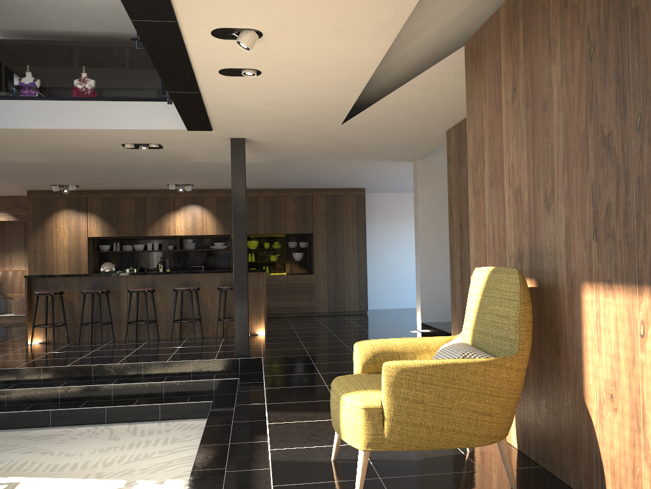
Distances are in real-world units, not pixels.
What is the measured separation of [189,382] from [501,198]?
14.3 ft

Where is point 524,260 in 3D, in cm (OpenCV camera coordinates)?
(114, 4, 323)

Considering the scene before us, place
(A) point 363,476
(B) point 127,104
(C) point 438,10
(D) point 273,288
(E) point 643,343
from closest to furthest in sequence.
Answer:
(E) point 643,343, (A) point 363,476, (C) point 438,10, (B) point 127,104, (D) point 273,288

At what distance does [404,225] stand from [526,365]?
34.3 feet

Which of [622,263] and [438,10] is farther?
[438,10]

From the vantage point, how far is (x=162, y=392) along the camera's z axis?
252 inches

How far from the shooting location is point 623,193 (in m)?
2.35

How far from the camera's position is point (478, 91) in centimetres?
383

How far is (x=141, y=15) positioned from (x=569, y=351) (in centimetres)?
310

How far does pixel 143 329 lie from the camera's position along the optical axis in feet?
28.7

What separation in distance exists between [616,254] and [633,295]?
0.19m

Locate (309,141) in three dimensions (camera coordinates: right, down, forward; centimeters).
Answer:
(-20, -143, 729)

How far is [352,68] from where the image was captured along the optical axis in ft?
14.9

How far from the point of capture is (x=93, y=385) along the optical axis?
6.31 meters

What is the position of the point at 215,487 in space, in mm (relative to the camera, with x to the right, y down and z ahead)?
(-746, 1587, 3811)

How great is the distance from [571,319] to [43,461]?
454cm

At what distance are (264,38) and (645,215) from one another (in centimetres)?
272

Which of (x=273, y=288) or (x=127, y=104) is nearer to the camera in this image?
(x=127, y=104)

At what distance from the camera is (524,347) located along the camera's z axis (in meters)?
2.75

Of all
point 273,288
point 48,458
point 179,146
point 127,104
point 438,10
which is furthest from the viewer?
point 273,288

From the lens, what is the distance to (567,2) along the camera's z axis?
2.73 m

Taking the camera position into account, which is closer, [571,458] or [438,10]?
[571,458]

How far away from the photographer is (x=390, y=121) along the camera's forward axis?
20.7 ft
